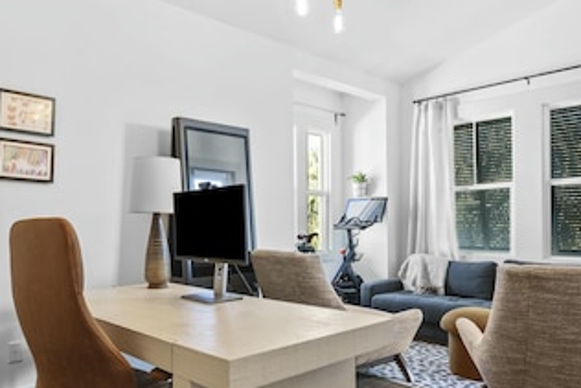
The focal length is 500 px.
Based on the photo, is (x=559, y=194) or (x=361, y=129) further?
(x=361, y=129)

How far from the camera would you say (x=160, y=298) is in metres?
2.29

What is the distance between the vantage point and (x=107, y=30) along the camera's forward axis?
10.8 ft

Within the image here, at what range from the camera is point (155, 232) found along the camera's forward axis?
8.89 feet

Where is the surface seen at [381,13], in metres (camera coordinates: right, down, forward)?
(0.76, -1.52, 4.45)

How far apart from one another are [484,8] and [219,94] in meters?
2.55

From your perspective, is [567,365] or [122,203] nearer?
[567,365]

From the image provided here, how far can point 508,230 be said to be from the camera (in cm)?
519

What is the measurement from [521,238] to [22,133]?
14.6 feet

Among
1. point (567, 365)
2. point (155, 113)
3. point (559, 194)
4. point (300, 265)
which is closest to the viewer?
point (567, 365)

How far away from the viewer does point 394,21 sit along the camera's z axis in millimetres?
4611

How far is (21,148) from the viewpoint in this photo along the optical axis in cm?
283

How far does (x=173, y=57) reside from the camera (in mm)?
3702

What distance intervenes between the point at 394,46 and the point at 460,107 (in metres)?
1.03

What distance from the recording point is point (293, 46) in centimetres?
470

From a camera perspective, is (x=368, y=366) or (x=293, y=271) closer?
(x=293, y=271)

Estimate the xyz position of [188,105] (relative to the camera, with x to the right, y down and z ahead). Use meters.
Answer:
(-0.78, -0.65, 3.78)

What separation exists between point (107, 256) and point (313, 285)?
4.52 ft

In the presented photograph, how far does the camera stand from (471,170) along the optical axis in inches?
215

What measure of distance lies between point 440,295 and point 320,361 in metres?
3.72

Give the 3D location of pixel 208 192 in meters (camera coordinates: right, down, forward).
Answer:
(-0.38, 0.00, 2.27)

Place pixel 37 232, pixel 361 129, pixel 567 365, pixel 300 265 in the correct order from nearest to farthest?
pixel 37 232, pixel 567 365, pixel 300 265, pixel 361 129

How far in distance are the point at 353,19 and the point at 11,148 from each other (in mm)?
2962
